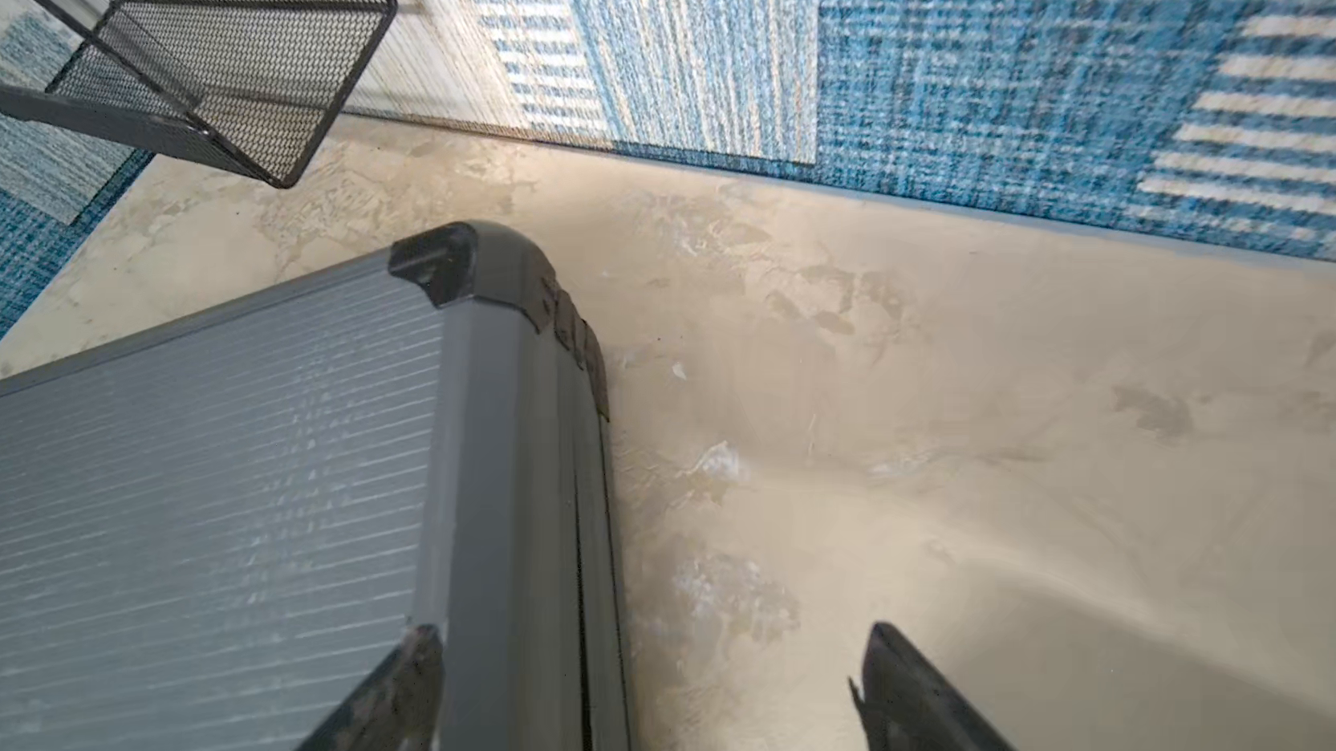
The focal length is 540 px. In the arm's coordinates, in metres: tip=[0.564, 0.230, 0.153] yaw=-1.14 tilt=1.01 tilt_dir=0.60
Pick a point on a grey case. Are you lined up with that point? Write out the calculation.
Grey case: pixel (188, 517)
Spot straight below the gripper: (742, 678)
Gap right in the image ~ -0.170 m
Gap up in the image ~ 0.041 m
Image right, in the arm's axes = (cos(yaw), sin(yaw)) = (cos(-1.14), sin(-1.14)) = (0.418, -0.909)
Image up, in the arm's axes = (-sin(yaw), cos(yaw)) = (0.909, 0.418)
Move = gap right * image right + gap up * image up = -0.170 * (0.418, -0.909) + 0.041 * (0.909, 0.418) = (-0.034, 0.172) m
Target = tip + move = (0.564, 0.230) + (-0.034, 0.172) = (0.530, 0.402) m
Length of the move = sqrt((-0.034)**2 + 0.172**2) = 0.175 m
Lined up (within 0.02 m)? 0.175 >= 0.02, so no
